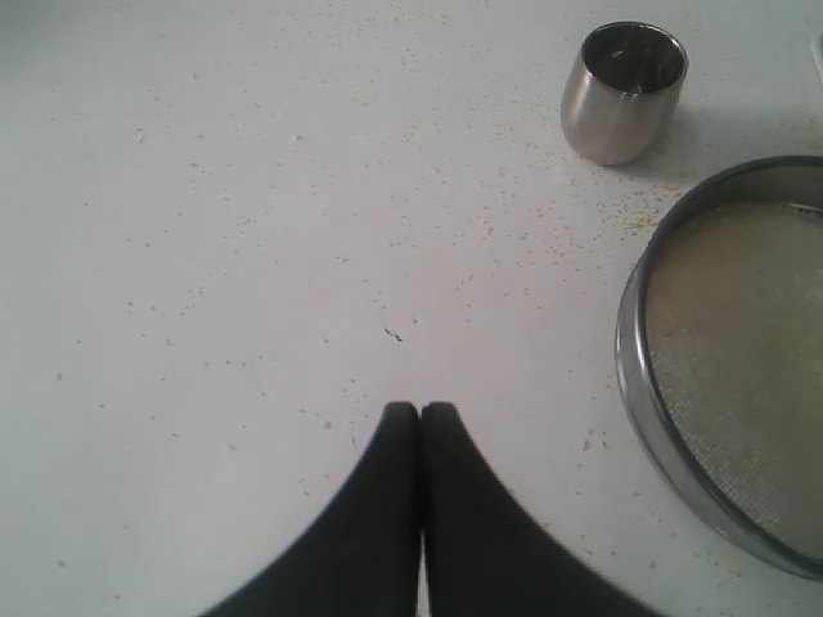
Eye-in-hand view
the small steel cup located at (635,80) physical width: 7 cm.
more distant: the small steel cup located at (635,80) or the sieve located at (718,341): The small steel cup.
